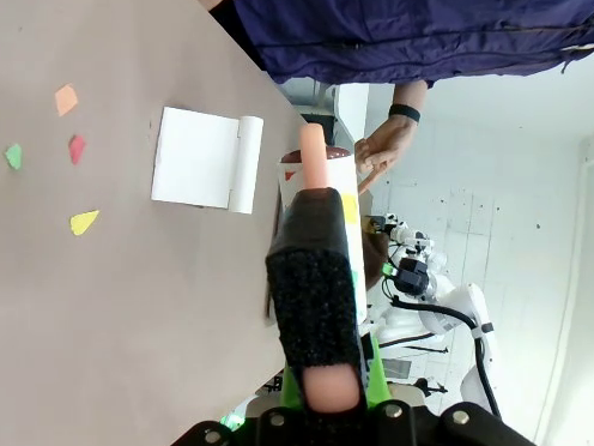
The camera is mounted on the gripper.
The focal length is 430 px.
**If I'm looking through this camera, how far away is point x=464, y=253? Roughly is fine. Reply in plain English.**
Seen from the camera, point x=464, y=253 lies at a depth of 384 centimeters.

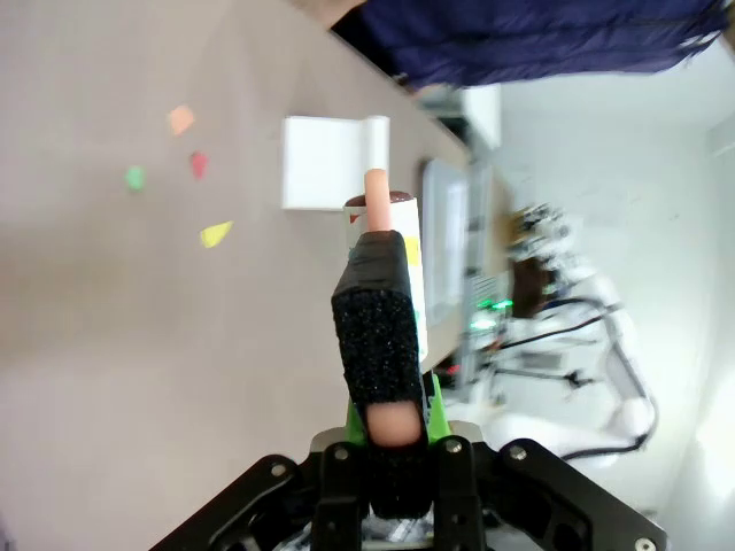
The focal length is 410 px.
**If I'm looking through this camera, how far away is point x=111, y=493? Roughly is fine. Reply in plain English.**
Seen from the camera, point x=111, y=493 lies at a depth of 26 centimeters.

